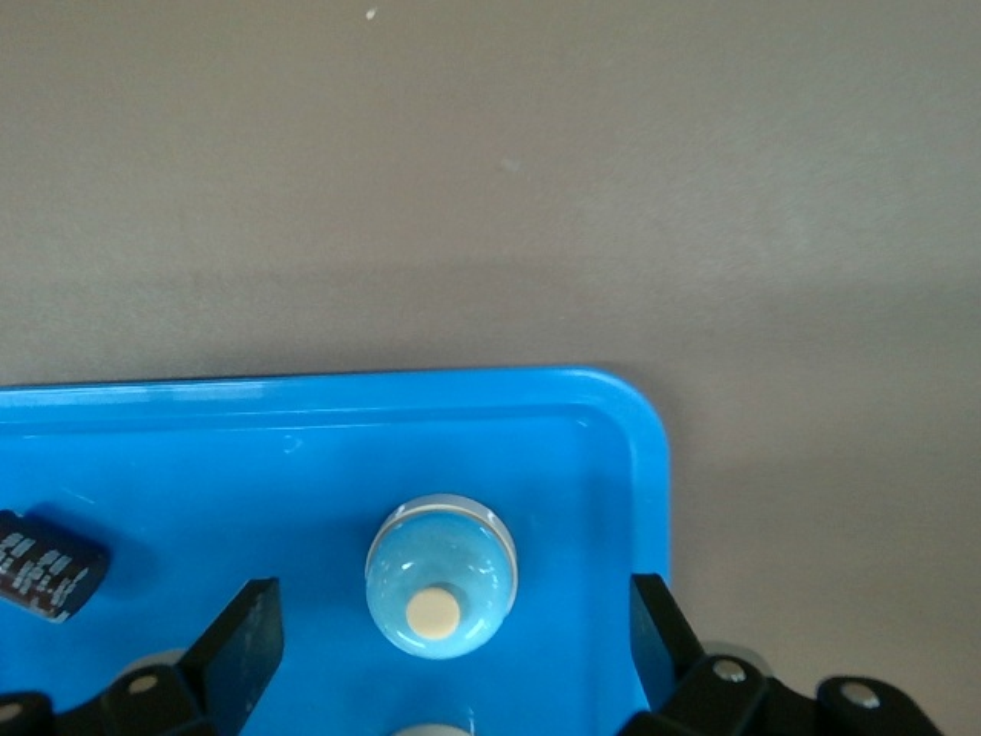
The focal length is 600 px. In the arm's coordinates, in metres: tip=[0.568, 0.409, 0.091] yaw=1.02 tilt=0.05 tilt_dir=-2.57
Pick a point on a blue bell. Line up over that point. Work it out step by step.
Blue bell: pixel (439, 577)
Spot straight below the gripper: (476, 489)
Error right in the image ≈ -0.012 m
Error up in the image ≈ -0.024 m
Image right, in the arm's axes = (cos(yaw), sin(yaw)) = (cos(1.02), sin(1.02)) = (0.523, 0.852)
Image up, in the arm's axes = (-sin(yaw), cos(yaw)) = (-0.852, 0.523)
Move = error right · image right + error up · image up = -0.012 · (0.523, 0.852) + (-0.024) · (-0.852, 0.523) = (0.014, -0.023) m
Goal = tip + move = (0.568, 0.409) + (0.014, -0.023) = (0.582, 0.386) m
Distance to move = √(0.014² + (-0.023)²) = 0.027 m
Lined up before the move (within 0.02 m)? 0.027 ≥ 0.02, so no
